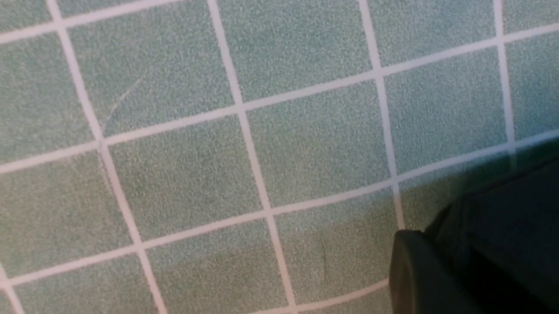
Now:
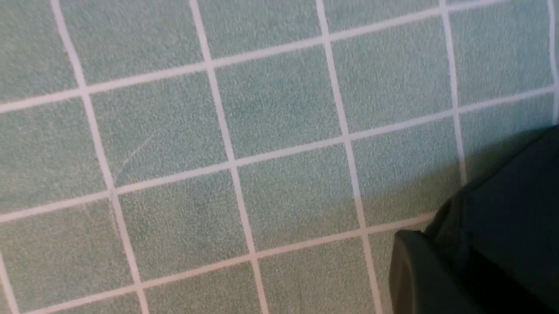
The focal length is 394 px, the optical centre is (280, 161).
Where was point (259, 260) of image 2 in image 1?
[275, 217]
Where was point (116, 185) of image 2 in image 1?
[105, 134]
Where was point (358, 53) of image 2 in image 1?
out of view
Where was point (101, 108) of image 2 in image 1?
[81, 45]
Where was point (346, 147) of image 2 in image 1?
[377, 84]
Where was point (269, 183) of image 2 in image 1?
[284, 129]
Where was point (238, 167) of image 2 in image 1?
[247, 111]
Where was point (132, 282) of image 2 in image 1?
[131, 243]
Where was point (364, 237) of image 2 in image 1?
[394, 187]
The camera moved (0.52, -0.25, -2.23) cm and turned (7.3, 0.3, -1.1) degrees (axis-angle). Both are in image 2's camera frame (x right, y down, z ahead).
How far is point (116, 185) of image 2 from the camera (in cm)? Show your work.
Match in image 1: (105, 134)
Lens distortion: small
With the camera's turn undone = (105, 134) rotated by (-7.3, -0.3, 1.1) degrees = (103, 181)
Disparity in x = 103 - 116 = -13 px
Pixels from centre = 103 - 280 = -177 px
Depth = (focal length · move right - pixels from centre · move ahead) / disparity = (394 · 0.52 - (-177) · (-2.23)) / (-13) = (204.88 - 394.71) / (-13) = -189.83 / (-13) = 14.6 cm
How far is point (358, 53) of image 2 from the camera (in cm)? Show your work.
Match in image 1: out of view, so can't triangulate
Depth ≈ 15.7 cm
